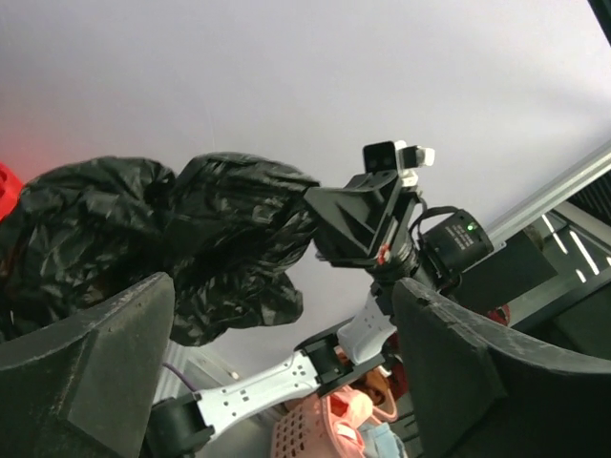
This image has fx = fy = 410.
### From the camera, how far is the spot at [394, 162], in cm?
43.6 cm

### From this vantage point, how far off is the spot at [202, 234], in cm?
29.0 cm

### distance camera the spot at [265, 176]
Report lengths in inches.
11.8 in

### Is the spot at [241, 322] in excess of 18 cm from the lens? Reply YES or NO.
YES

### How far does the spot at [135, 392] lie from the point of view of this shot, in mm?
110 mm

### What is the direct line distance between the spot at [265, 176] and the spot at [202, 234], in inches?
2.4 in

